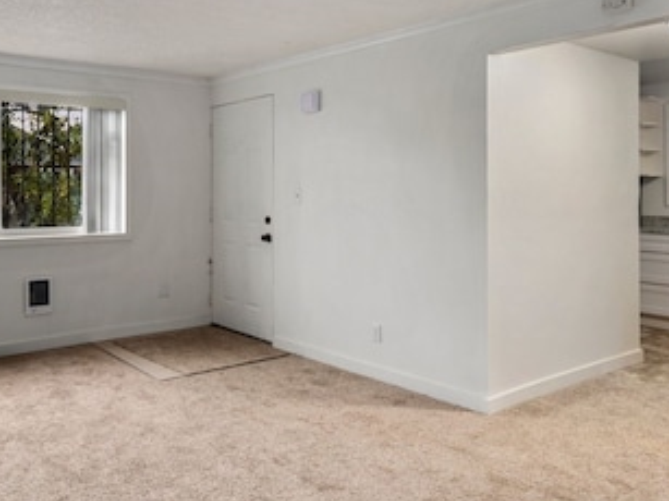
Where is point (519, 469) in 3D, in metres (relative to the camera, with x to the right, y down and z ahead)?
(0.80, 0.97, 3.31)

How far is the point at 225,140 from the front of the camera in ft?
19.0

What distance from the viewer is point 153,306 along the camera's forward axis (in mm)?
5670

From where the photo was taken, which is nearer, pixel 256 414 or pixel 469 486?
pixel 469 486

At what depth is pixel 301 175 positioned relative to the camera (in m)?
5.06

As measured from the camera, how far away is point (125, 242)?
17.9ft

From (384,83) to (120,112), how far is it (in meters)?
2.27

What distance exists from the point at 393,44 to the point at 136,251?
8.78 ft

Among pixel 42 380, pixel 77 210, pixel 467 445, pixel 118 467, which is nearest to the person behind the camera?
pixel 118 467

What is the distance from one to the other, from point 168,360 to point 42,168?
1836 mm

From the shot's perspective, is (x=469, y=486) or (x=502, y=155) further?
(x=502, y=155)

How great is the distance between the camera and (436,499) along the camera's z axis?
293 centimetres

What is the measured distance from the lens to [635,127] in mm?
5325

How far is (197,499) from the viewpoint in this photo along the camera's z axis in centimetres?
275

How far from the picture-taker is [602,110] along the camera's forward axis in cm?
497

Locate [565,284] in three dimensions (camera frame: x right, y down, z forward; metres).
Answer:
(1.43, 0.20, 4.69)

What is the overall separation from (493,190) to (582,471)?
1525 mm

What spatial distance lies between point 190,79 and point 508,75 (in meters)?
2.81

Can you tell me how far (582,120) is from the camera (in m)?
4.77

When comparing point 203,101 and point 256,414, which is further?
point 203,101

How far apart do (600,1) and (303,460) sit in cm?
261

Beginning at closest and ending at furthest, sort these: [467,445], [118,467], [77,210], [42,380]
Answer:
1. [118,467]
2. [467,445]
3. [42,380]
4. [77,210]

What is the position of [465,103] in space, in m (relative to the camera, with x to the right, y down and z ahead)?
(0.73, -0.86, 4.08)
